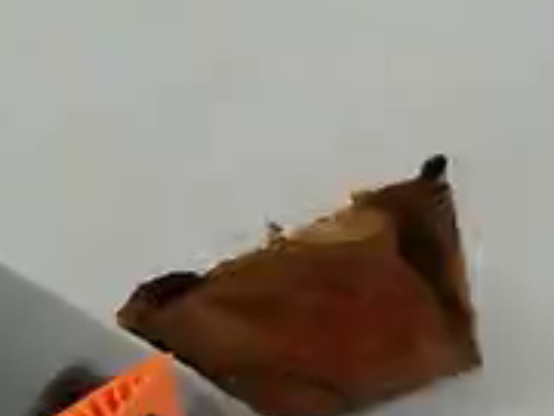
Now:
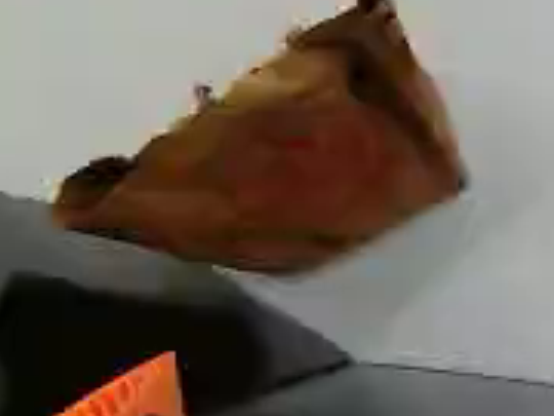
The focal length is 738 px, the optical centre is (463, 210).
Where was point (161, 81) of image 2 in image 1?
[213, 238]
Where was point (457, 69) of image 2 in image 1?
[482, 259]
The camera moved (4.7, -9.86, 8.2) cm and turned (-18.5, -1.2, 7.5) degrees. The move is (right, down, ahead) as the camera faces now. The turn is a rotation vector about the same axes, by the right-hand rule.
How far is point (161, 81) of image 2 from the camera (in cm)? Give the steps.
In image 1: (213, 238)
Lens distortion: small
Without the rotation = (213, 238) rotated by (18.5, 1.2, -7.5) degrees = (212, 28)
Shift in y = 28 - 81 = -53 px
Pixels from centre = 28 - 210 = -182 px
Depth = (focal length * move down - pixels from centre * move ahead) / shift = (738 * (-9.86) - (-182) * 8.2) / (-53) = (-7276.68 - (-1492.4)) / (-53) = -5784.28 / (-53) = 109.1 cm
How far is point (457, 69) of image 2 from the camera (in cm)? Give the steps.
In image 1: (482, 259)
Lens distortion: small
Without the rotation = (482, 259) rotated by (18.5, 1.2, -7.5) degrees = (489, 13)
Shift in y = 13 - 69 = -56 px
Pixels from centre = 13 - 210 = -197 px
Depth = (focal length * move down - pixels from centre * move ahead) / shift = (738 * (-9.86) - (-197) * 8.2) / (-56) = (-7276.68 - (-1615.4)) / (-56) = -5661.28 / (-56) = 101.1 cm
